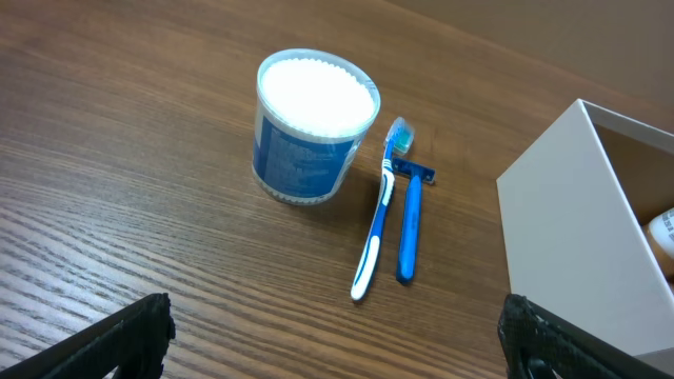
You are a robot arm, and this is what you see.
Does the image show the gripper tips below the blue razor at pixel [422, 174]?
yes

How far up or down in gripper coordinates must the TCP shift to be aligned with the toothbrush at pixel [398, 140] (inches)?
down: 1.1 in

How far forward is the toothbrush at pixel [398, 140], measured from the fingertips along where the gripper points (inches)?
about 9.4 in

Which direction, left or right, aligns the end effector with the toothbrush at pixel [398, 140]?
right

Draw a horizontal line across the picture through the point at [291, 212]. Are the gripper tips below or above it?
below

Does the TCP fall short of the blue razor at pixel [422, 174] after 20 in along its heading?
no

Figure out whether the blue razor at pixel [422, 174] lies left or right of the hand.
right

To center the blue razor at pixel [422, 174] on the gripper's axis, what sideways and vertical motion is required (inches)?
right: 3.0 in and down: 2.0 in

